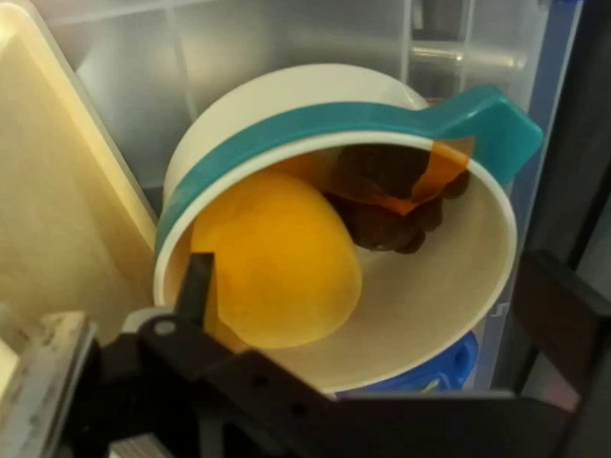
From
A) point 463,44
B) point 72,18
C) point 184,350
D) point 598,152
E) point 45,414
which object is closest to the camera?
point 45,414

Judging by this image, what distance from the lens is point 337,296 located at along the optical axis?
19.9 centimetres

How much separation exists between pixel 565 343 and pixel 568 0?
13.3 centimetres

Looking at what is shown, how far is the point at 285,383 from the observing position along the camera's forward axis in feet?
0.30

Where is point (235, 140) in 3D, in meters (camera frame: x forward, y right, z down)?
(0.169, -0.022, -0.027)

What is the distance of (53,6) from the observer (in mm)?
177

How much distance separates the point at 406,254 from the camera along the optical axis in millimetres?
236

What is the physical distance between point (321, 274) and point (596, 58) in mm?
191

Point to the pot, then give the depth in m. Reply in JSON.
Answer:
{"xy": [294, 91], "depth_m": 0.185}

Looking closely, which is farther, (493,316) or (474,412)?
(493,316)

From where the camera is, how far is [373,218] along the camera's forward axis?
0.719 ft

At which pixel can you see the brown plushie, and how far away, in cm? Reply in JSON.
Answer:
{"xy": [388, 227], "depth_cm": 21.9}

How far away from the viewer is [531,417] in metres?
0.10

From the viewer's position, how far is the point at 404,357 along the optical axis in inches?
9.20

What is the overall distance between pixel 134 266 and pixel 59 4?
0.313ft

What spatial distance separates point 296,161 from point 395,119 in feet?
0.15

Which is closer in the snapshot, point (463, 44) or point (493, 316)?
point (463, 44)

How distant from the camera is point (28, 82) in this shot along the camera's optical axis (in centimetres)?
16.5

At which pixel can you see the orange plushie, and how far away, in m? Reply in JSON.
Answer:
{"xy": [281, 267], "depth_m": 0.189}

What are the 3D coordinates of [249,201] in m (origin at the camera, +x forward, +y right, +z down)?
(0.185, -0.019, -0.009)
